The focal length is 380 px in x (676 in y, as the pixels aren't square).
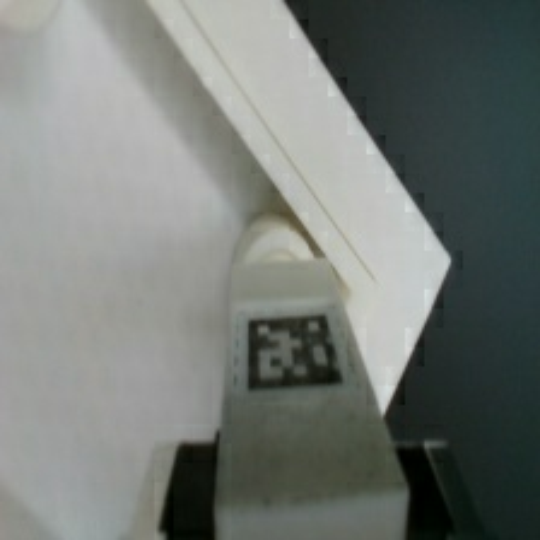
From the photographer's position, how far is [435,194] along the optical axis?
0.163 metres

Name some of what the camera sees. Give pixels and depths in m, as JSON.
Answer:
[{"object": "leg", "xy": [271, 237], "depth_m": 0.128}, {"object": "large white panel", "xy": [121, 266], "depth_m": 0.150}]

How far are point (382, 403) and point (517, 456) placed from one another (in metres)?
0.090

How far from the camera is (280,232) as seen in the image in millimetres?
130

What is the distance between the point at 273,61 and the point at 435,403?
115 millimetres

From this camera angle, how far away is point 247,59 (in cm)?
12.2

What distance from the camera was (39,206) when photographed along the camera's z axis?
144mm

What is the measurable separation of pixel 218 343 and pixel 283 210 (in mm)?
41

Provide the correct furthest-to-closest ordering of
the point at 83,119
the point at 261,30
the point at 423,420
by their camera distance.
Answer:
the point at 423,420, the point at 83,119, the point at 261,30

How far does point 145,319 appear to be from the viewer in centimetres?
15.3

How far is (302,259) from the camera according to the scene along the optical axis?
129mm

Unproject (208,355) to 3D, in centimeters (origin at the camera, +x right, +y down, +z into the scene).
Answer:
(-2.7, 2.1, 15.7)

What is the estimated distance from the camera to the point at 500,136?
0.537 ft

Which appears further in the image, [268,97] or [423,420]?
[423,420]

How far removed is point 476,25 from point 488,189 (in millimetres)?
39

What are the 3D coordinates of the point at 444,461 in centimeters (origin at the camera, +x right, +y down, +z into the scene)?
(3.6, 2.3, 8.0)

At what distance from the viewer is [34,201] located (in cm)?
14.4

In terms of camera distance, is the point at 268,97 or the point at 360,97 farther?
the point at 360,97
